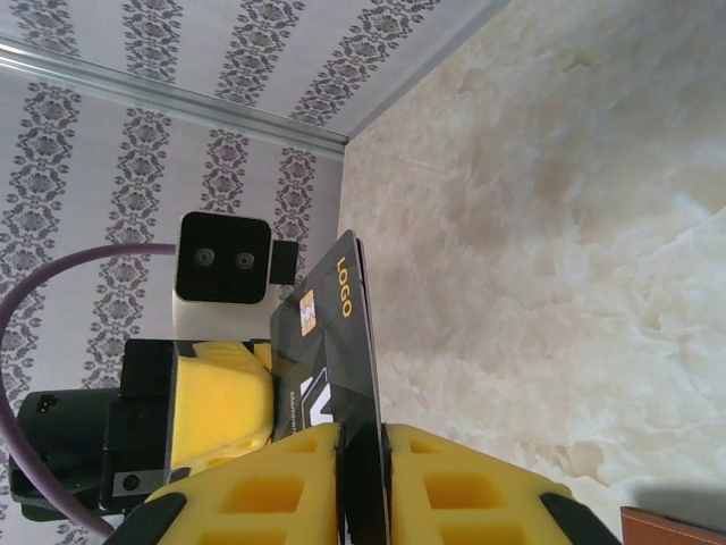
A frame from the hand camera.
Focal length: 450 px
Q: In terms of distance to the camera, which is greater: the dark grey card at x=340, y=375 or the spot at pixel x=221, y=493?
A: That's the dark grey card at x=340, y=375.
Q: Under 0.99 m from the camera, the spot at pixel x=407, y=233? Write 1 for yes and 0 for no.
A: 1
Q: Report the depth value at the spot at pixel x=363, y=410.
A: 8.6 cm from the camera.
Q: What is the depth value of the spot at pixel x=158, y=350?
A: It's about 19.1 cm away.
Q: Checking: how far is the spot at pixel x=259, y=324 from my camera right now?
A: The camera is 21.6 cm from the spot at pixel x=259, y=324.
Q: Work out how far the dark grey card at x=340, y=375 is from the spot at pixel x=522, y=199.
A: It's about 35.2 cm.
